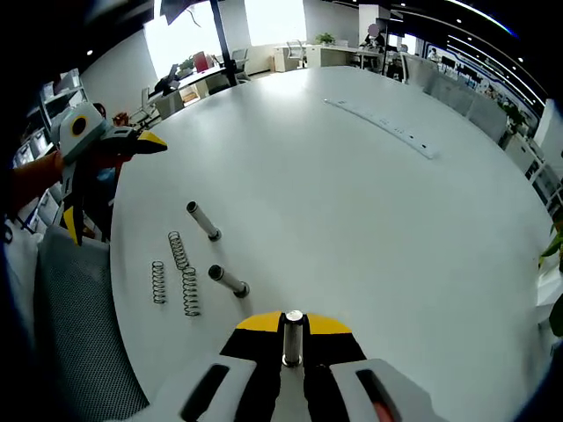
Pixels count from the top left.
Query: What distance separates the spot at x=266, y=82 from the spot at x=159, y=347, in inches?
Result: About 31.7 in.
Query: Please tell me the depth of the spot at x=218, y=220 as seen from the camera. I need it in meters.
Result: About 0.222 m.
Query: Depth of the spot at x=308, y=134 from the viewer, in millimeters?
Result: About 305 mm.
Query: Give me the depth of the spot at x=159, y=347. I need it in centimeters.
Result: About 13.8 cm.
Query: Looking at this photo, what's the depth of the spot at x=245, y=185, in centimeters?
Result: About 25.0 cm.
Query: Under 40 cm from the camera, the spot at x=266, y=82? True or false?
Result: False.
